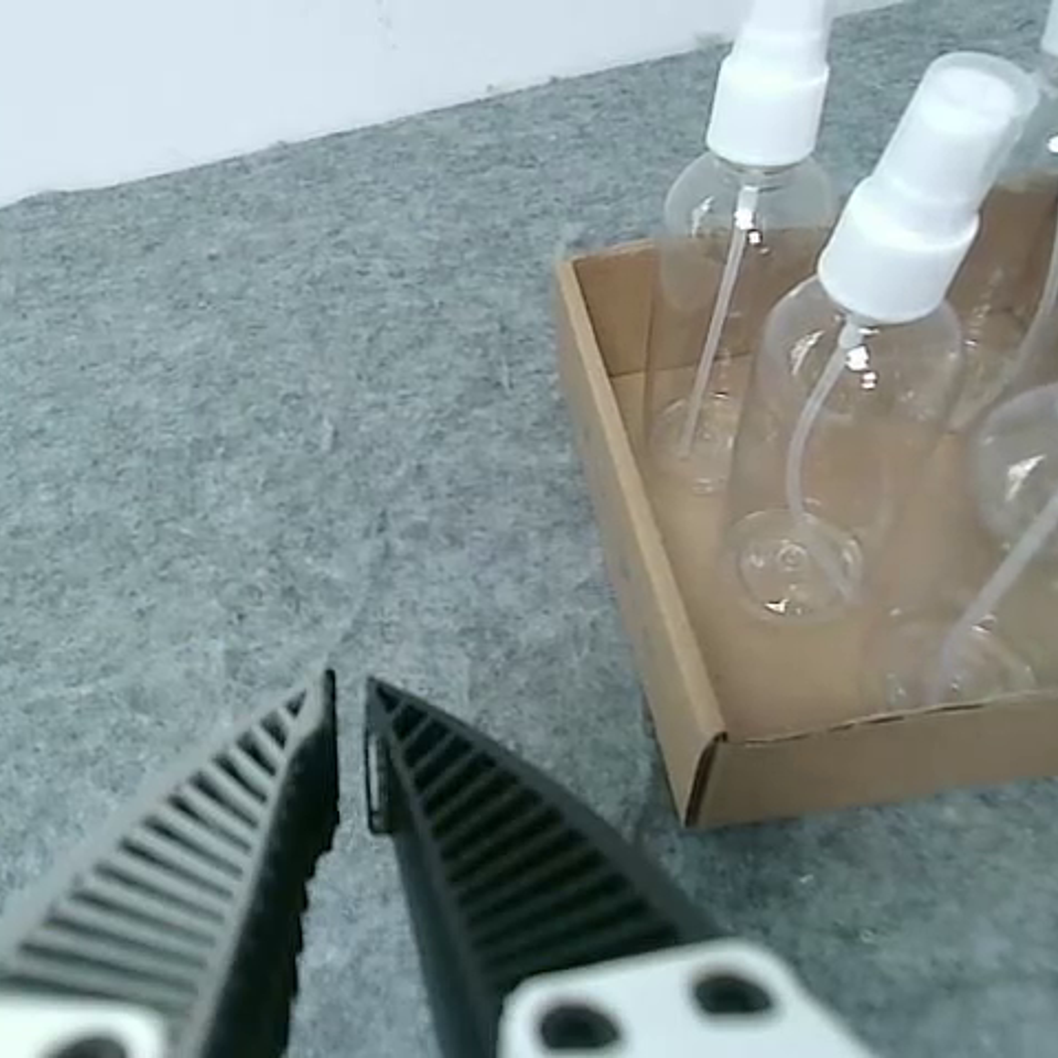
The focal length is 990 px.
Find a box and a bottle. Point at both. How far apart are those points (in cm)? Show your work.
Box: at (741, 673), depth ≈ 27.1 cm
Bottle: at (854, 386), depth ≈ 20.9 cm
Gap across the image ≈ 6.9 cm
Depth gap = 27.1 - 20.9 = 6.2 cm
Straight-line distance = √(gap across the image² + depth gap²) = √(6.9² + 6.2²) = 9.3 cm
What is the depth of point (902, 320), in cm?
19.5
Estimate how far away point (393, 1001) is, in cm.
23.1
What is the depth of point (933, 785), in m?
0.24
